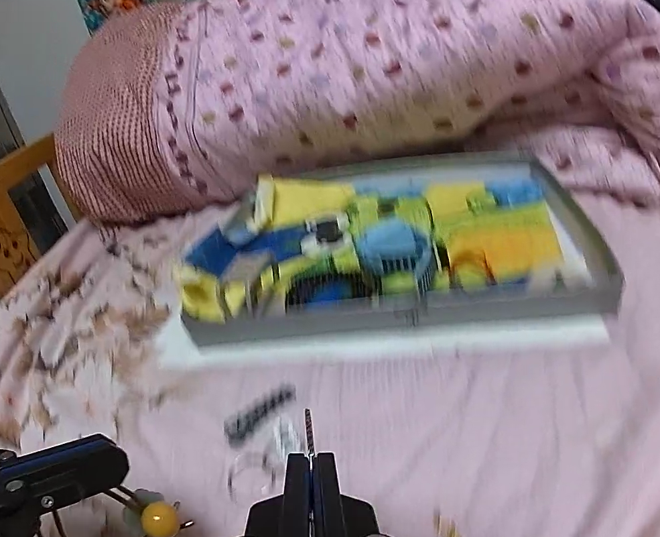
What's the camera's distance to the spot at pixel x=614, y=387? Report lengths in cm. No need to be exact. Around 20 centimeters
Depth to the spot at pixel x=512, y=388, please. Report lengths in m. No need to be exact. Around 0.23 meters
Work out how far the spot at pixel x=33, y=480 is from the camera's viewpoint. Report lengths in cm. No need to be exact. Around 10 centimeters
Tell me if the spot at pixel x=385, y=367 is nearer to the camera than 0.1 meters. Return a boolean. False
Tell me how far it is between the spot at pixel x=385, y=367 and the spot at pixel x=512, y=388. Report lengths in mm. Around 87 millimeters
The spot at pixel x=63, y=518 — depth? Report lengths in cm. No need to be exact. Around 20 centimeters
